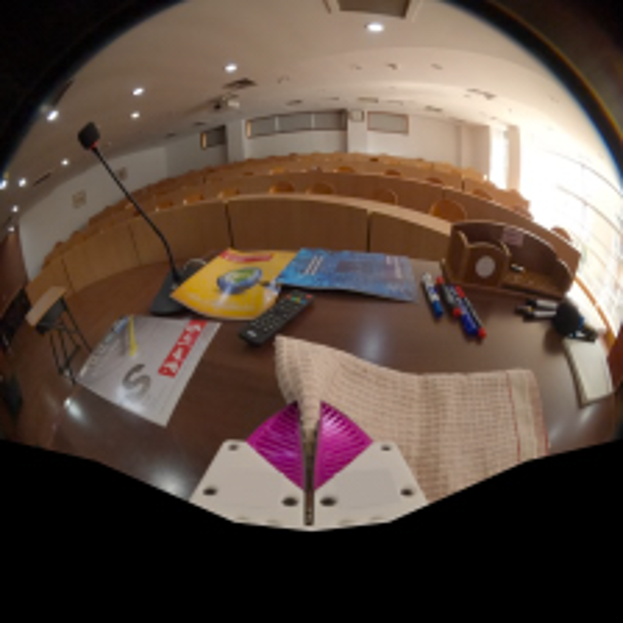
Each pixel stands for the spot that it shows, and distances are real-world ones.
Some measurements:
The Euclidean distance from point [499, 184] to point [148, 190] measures 8.8m.
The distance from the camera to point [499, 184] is 3.9m.
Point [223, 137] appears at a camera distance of 5.7m.
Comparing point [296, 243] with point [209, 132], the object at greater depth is point [209, 132].
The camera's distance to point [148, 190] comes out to 4.6m.
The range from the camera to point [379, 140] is 5.3m.
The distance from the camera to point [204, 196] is 3.5m.
